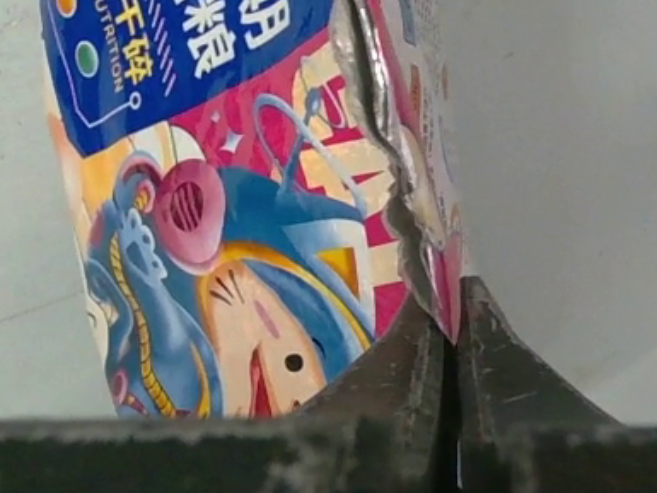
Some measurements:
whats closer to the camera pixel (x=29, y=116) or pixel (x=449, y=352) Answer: pixel (x=449, y=352)
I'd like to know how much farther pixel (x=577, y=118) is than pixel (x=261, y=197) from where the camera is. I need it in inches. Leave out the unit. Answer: 11.9
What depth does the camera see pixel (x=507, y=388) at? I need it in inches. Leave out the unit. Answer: 3.4
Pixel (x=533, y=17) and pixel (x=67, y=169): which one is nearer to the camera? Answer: pixel (x=67, y=169)
